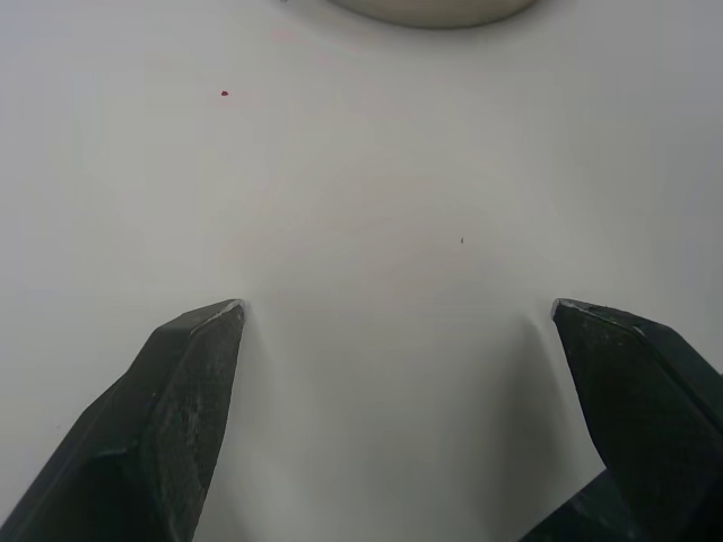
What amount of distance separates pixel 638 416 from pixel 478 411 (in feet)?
0.12

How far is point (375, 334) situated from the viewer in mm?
103

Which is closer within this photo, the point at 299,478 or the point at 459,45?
the point at 299,478

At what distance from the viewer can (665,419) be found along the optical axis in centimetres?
6.5

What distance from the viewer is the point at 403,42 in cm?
13.2

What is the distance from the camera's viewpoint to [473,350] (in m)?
0.10

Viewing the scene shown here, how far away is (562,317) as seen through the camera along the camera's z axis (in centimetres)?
9.7

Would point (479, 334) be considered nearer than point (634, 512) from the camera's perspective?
No

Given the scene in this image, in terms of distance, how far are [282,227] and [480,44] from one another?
0.09 meters

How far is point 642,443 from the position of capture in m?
0.07

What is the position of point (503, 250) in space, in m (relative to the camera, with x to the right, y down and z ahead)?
(0.035, -0.005, 0.112)

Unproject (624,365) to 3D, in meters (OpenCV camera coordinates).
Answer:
(0.044, 0.016, 0.075)

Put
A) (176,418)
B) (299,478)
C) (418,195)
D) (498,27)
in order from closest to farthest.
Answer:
(176,418), (299,478), (418,195), (498,27)

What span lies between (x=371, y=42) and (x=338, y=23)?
12 millimetres

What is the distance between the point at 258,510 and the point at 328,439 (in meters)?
0.02

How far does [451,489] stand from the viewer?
0.09 m

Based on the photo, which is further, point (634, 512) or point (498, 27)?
point (498, 27)

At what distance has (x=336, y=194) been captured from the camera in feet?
0.37

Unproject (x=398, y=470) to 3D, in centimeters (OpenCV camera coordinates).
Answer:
(0.7, 4.2, 9.3)

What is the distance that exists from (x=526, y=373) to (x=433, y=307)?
1.03 inches

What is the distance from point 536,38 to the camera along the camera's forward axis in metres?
0.14

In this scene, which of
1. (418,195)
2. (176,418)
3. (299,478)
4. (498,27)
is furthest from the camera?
(498,27)

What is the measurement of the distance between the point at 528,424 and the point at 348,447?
41mm
